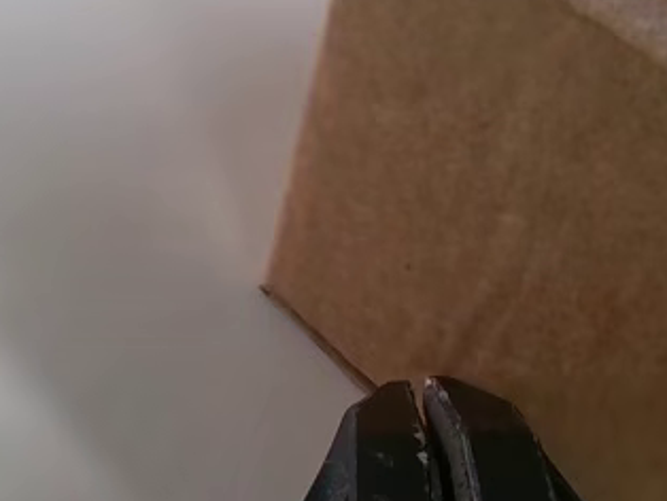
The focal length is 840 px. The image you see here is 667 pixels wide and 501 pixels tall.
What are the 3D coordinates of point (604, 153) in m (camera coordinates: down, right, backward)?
(-0.008, 0.022, -0.069)

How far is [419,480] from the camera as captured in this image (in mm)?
70

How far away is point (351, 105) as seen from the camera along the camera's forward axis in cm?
8.6

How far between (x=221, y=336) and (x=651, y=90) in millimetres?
67

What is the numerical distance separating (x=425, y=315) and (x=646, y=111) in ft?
0.120

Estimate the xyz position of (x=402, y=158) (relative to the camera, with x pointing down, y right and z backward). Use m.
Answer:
(-0.009, 0.007, -0.084)

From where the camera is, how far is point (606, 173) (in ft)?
0.228

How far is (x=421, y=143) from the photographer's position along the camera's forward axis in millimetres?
80

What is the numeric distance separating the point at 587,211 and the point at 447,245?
0.055ft

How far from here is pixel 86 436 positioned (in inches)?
3.92

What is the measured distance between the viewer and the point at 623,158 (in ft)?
0.223

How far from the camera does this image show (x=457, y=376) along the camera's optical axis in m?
0.093

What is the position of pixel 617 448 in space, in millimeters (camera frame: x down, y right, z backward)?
(20, 29, -83)

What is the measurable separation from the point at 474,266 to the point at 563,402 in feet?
0.055

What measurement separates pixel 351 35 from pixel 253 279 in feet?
0.155

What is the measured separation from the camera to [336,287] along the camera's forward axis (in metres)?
0.104

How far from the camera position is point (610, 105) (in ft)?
0.217
